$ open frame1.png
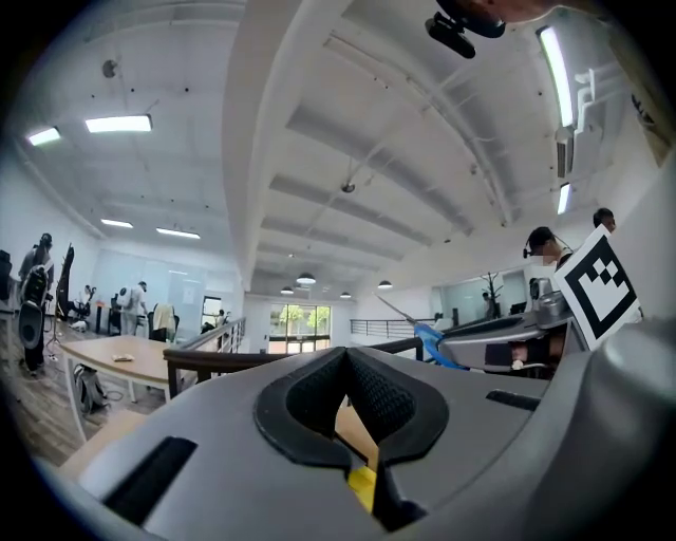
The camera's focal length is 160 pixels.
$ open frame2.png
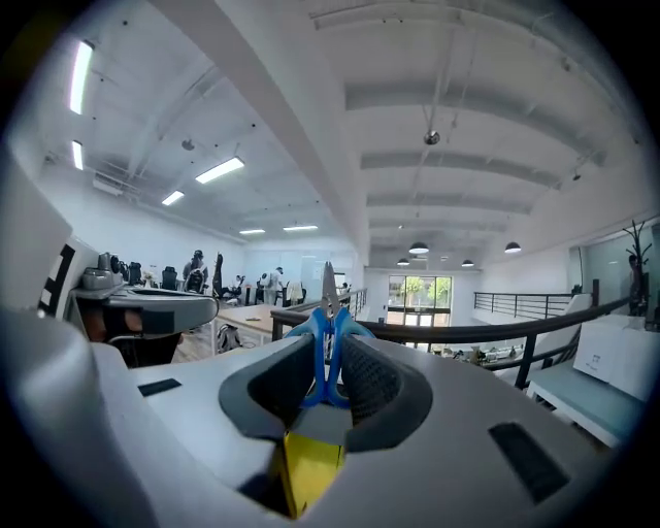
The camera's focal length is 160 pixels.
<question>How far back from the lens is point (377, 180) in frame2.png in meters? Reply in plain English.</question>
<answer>Point (377, 180) in frame2.png appears at a camera distance of 3.44 metres.</answer>
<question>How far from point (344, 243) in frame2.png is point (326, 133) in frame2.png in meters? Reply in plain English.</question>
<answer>The distance from point (326, 133) in frame2.png to point (344, 243) in frame2.png is 4.55 metres.</answer>
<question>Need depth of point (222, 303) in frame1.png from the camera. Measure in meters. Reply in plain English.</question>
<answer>In camera coordinates, point (222, 303) in frame1.png has a depth of 4.44 metres.</answer>
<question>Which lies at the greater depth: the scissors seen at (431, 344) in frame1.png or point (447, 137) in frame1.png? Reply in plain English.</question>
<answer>Between the scissors seen at (431, 344) in frame1.png and point (447, 137) in frame1.png, the object deeper in the scene is point (447, 137) in frame1.png.</answer>
